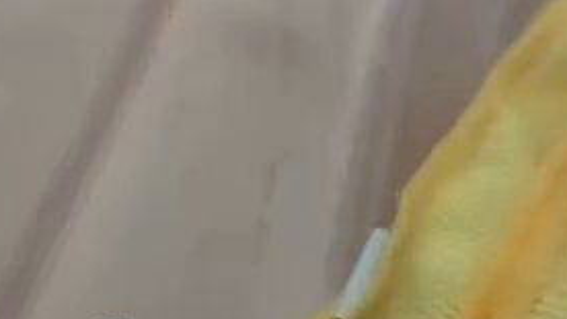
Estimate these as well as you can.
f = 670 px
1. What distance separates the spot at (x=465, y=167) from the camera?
133 mm
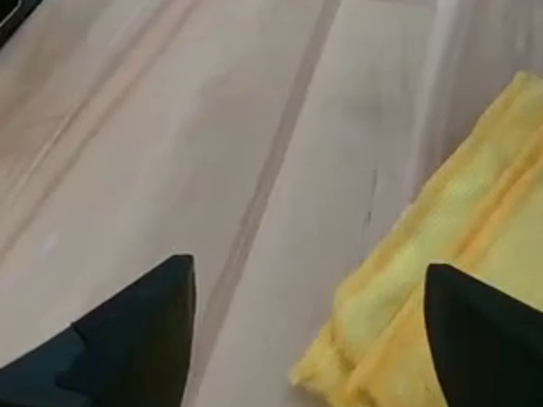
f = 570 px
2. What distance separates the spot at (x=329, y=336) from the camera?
164 mm
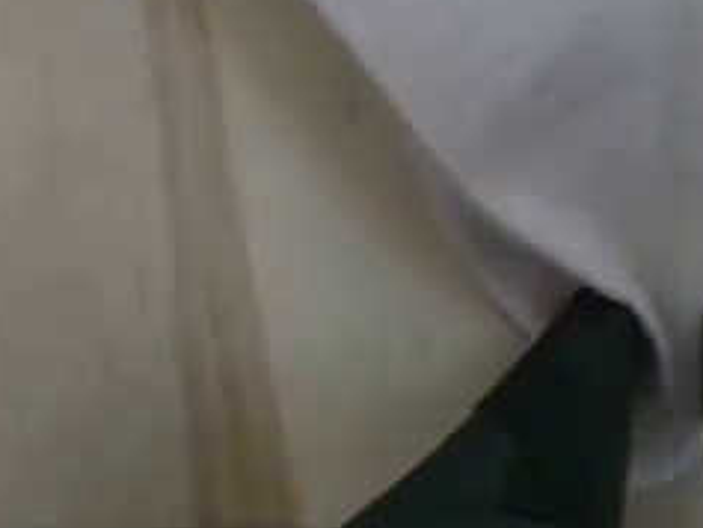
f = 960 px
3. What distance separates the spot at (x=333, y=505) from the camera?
104 mm
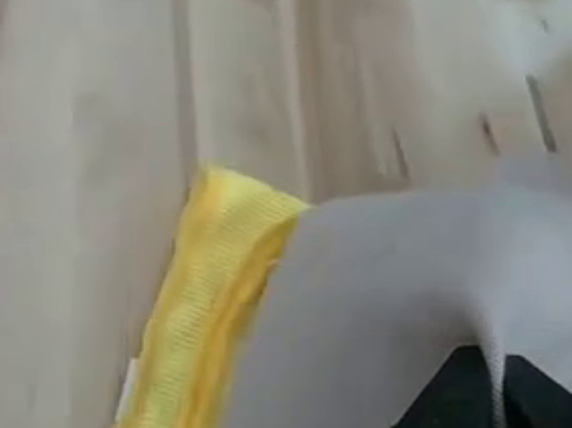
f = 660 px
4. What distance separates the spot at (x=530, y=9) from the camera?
453 mm
